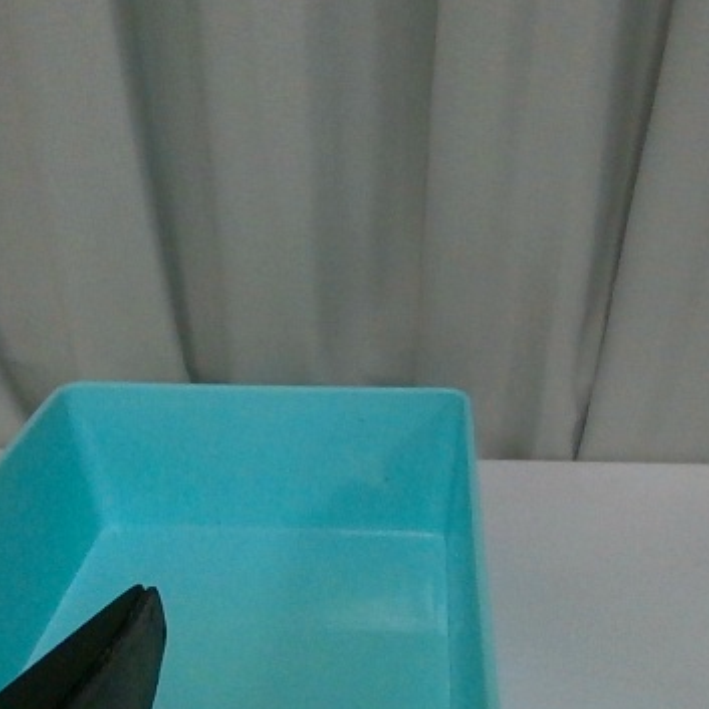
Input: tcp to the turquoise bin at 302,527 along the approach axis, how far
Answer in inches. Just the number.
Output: 12.8
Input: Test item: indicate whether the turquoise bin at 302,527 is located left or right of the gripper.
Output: left
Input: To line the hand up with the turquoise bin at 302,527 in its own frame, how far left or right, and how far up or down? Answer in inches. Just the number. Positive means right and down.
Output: (-2.8, 9.4)
